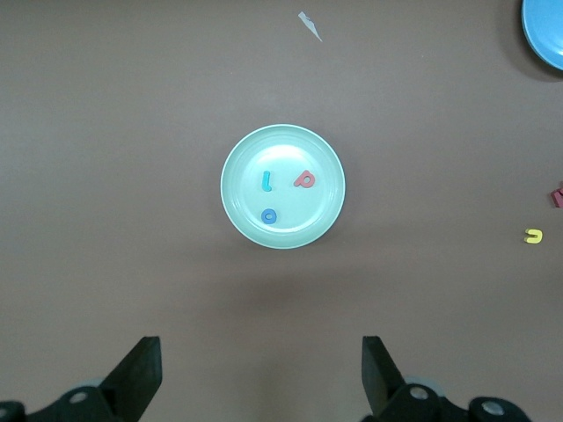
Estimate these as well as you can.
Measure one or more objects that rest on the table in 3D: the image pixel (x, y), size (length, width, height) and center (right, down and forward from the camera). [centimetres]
1. mint green plate: [282, 185], [19.3, 19.2, 2.2], [0.2, -3.8, 55.5] cm

